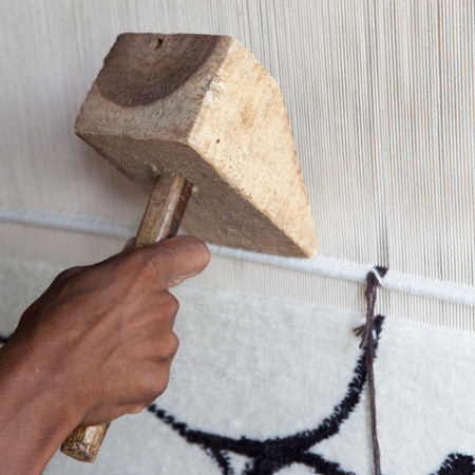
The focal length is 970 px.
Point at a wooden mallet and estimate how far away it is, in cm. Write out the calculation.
Position in the image: (197, 150)
Edges: (93, 460), (188, 36)
Apparent size = √((188 − 93)² + (460 − 36)²) = 435 px
Actual size ≈ 24.0 cm
Distance from the camera = focal length × actual size ÷ apparent size = 970 × 24.0 ÷ 435 = 53.5 cm
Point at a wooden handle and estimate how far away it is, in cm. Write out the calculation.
Position in the image: (148, 232)
Edges: (78, 458), (175, 175)
Apparent size = √((175 − 78)² + (458 − 175)²) = 299 px
Actual size ≈ 16.5 cm
Distance from the camera = focal length × actual size ÷ apparent size = 970 × 16.5 ÷ 299 = 53.5 cm
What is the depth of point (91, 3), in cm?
63.8
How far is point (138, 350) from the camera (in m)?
0.503
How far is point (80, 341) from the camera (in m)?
0.489
